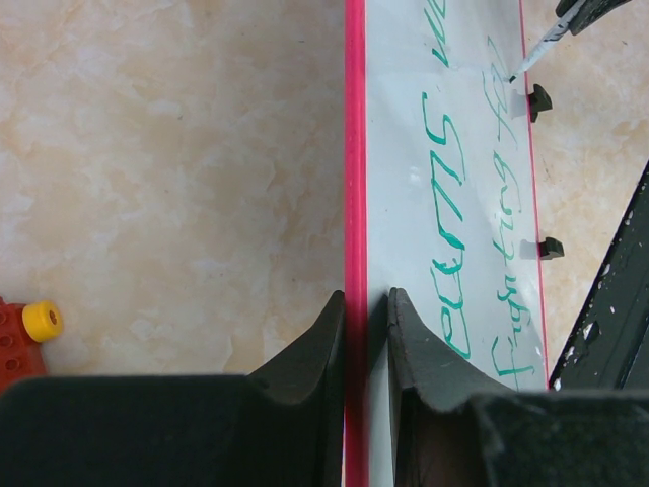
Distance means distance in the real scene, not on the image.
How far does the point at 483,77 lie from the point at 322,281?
197 millimetres

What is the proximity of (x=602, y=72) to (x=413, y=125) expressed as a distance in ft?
1.334

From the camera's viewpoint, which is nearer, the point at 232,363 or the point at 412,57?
the point at 412,57

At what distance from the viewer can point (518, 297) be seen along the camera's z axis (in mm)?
299

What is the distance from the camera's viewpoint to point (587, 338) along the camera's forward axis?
38.9 cm

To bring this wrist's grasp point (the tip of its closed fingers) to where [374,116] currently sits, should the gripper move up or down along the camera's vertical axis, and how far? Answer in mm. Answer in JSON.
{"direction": "up", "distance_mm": 63}

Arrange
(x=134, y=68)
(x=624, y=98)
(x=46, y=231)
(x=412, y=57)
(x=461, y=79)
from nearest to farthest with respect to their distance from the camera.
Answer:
1. (x=412, y=57)
2. (x=461, y=79)
3. (x=46, y=231)
4. (x=134, y=68)
5. (x=624, y=98)

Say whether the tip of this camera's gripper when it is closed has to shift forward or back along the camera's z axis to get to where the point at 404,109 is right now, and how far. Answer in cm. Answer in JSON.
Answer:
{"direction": "forward", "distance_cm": 2.0}

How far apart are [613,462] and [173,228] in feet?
1.179

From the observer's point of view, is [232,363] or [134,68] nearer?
[232,363]

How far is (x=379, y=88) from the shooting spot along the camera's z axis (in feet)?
0.504

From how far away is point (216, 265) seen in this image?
35.9 cm

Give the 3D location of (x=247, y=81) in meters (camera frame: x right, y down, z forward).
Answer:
(-0.066, -0.141, 0.389)

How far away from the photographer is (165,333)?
34.5 cm

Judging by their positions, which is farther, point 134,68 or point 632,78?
point 632,78

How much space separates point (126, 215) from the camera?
0.356 m

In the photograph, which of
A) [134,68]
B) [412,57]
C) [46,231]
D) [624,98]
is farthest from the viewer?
[624,98]

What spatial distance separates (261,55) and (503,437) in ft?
1.352

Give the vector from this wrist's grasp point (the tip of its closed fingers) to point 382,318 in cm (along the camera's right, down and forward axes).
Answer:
(0.3, 0.4, -1.2)

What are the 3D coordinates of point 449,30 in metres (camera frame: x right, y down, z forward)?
(0.067, -0.114, 0.228)

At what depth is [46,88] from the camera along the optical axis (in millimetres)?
366

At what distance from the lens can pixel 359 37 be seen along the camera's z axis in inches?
5.74

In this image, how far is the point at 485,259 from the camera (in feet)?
0.792

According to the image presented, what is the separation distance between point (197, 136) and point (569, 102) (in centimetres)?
37.0

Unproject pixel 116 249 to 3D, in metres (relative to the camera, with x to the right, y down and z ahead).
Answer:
(-0.158, 0.004, 0.351)

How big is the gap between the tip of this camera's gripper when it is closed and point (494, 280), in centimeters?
13.6

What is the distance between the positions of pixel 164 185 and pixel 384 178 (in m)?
0.262
